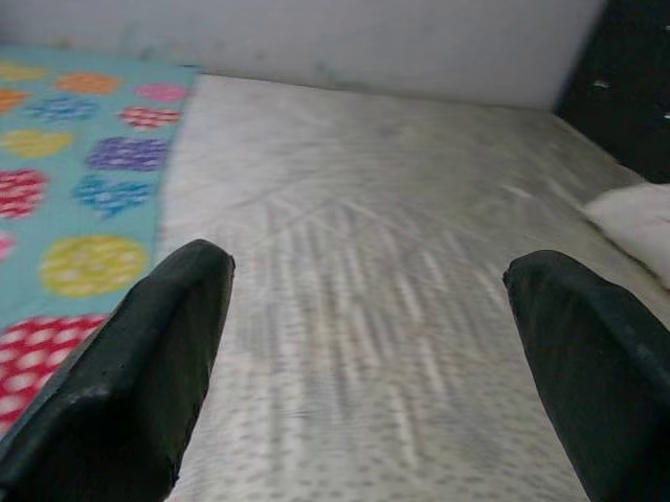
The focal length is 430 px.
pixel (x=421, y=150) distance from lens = 43.0 in.
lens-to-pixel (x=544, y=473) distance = 18.3 in.
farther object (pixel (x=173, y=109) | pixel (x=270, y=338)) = Pixel (x=173, y=109).
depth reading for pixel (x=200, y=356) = 3.2 in.
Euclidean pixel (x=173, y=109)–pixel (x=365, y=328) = 30.0 in.
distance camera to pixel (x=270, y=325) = 22.1 in.
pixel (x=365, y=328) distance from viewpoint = 23.0 in.
